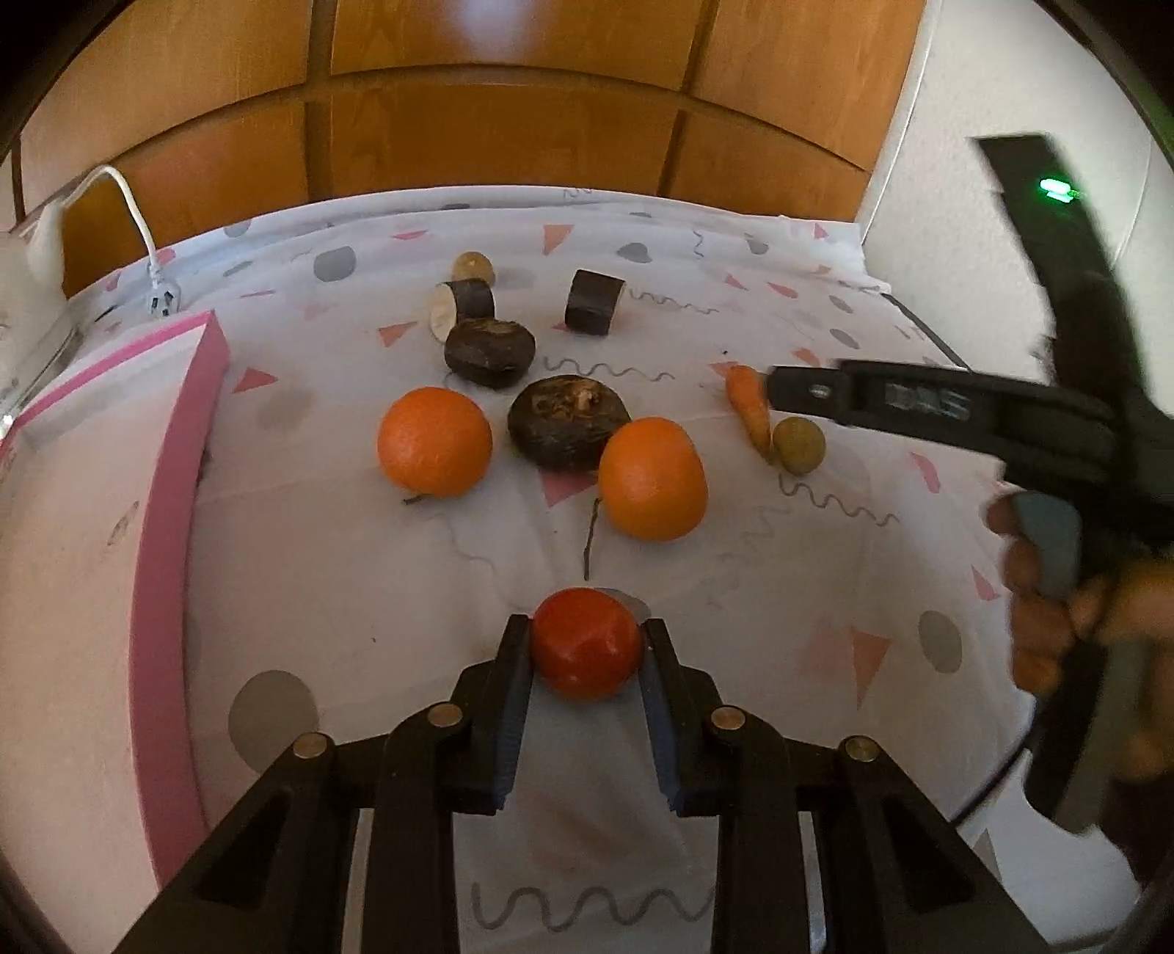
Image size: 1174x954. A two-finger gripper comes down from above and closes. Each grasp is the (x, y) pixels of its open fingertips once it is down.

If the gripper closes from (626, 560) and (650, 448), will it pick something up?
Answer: Yes

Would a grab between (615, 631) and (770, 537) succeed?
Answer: No

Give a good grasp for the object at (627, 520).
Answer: [[564, 471], [724, 536]]

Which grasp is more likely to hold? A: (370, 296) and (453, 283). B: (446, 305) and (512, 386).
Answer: B

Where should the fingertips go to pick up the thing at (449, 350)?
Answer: [[413, 351], [537, 332]]

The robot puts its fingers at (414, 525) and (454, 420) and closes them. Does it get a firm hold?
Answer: Yes

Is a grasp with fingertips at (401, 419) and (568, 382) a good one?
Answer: No

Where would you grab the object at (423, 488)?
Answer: [[336, 497], [531, 440]]

